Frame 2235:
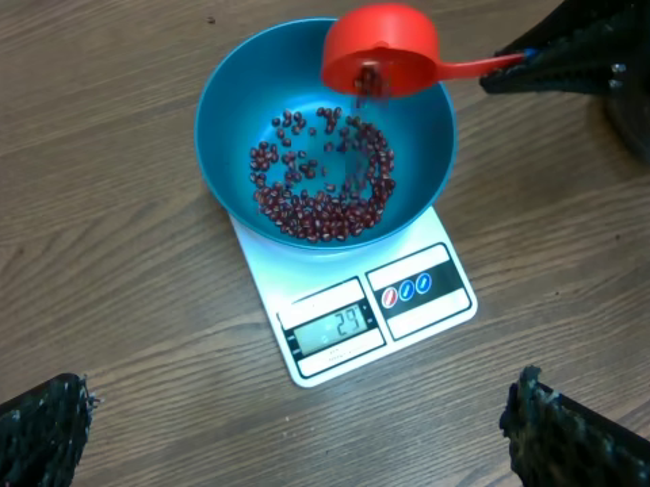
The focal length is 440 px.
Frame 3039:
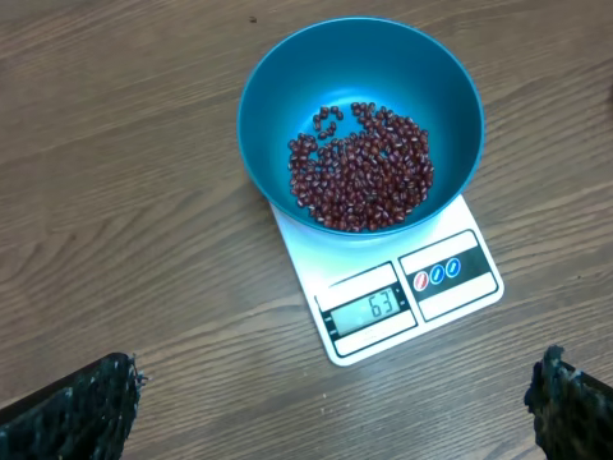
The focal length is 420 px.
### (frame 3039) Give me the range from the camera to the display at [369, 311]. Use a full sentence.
The z-distance from the camera to the display at [369, 311] is 32.5 centimeters.

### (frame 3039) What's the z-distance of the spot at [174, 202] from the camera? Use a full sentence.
Relative to the camera, the spot at [174, 202] sits at a depth of 38.4 centimeters.

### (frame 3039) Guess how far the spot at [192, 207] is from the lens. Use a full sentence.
The range from the camera to the spot at [192, 207] is 38.2 centimeters.

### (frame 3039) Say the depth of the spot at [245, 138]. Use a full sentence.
From the lens, the spot at [245, 138] is about 28.8 centimeters away.

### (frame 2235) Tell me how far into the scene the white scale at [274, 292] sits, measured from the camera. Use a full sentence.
The distance between the camera and the white scale at [274, 292] comes out to 32.9 centimeters.

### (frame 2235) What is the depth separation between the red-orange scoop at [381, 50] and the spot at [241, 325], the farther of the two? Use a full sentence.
Relative to the red-orange scoop at [381, 50], the spot at [241, 325] is further back by 12.7 centimeters.

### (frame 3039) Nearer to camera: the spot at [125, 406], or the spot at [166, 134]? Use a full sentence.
The nearer to the camera, of the spot at [125, 406] and the spot at [166, 134], is the spot at [125, 406].

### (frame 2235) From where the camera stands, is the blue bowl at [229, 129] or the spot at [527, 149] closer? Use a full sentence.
Between the blue bowl at [229, 129] and the spot at [527, 149], the one that comes first in depth is the blue bowl at [229, 129].

